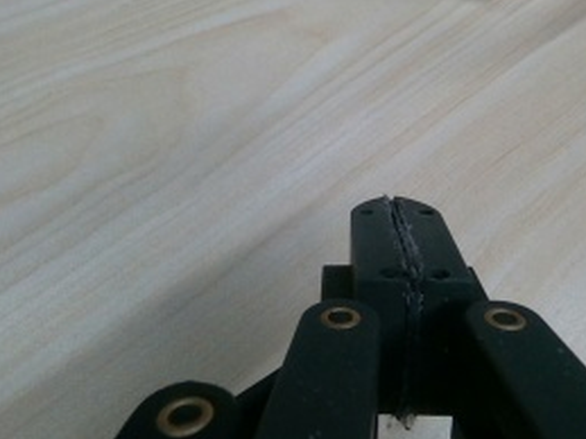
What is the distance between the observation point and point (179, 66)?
0.544ft

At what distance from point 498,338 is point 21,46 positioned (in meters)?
0.164

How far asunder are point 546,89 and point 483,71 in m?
0.028

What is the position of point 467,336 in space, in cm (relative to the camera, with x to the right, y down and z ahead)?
(2.4, 1.6, 6.6)

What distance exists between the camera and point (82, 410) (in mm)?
126

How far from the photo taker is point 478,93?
179mm

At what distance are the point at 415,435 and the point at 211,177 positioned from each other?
0.094 meters

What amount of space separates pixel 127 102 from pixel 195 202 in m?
0.040

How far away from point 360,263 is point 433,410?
26 mm

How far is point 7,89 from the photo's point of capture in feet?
0.509

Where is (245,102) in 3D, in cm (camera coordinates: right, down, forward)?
(-1.5, -3.9, 16.4)

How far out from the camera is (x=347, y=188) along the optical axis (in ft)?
0.517

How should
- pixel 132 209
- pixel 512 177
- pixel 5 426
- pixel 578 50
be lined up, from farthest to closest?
pixel 578 50
pixel 512 177
pixel 132 209
pixel 5 426

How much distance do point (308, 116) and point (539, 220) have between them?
8.8 centimetres

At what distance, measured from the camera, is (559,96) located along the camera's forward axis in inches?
7.29

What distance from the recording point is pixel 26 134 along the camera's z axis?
15.1 cm

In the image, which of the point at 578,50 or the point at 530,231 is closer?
the point at 530,231

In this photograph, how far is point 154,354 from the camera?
133mm

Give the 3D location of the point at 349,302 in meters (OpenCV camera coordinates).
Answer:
(0.008, 0.012, 0.071)

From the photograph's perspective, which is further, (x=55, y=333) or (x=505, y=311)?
(x=55, y=333)

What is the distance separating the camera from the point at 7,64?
158 mm

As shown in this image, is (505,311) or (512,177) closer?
(505,311)

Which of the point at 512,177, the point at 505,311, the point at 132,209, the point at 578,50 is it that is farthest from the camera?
the point at 578,50
